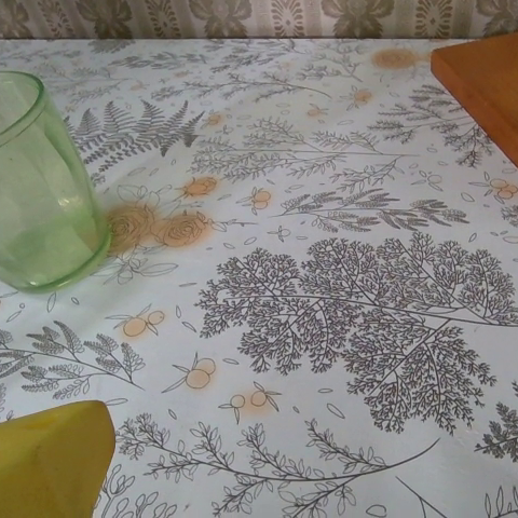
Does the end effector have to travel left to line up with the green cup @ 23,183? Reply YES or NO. YES
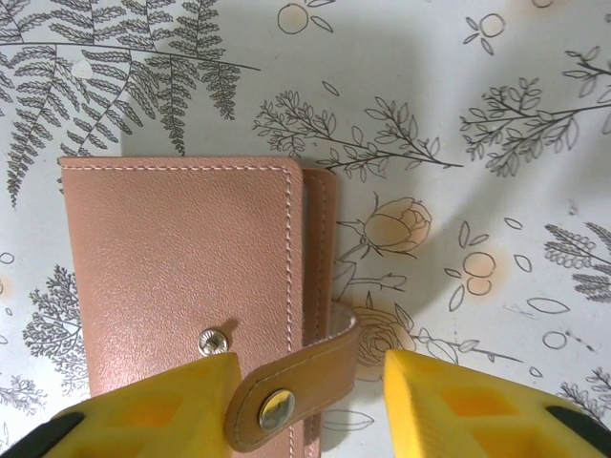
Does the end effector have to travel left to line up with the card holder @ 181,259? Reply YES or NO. YES
